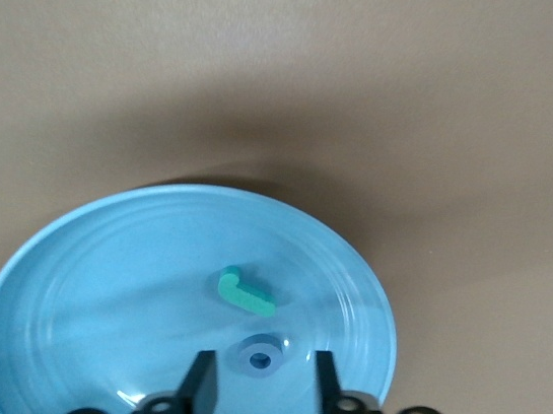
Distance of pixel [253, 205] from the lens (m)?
Roughly 0.173 m.
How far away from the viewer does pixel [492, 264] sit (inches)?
8.4 in.
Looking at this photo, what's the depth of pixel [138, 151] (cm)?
I'd estimate 17.6 cm.
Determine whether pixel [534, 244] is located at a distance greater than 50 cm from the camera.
No.
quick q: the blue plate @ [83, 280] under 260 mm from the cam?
Yes.
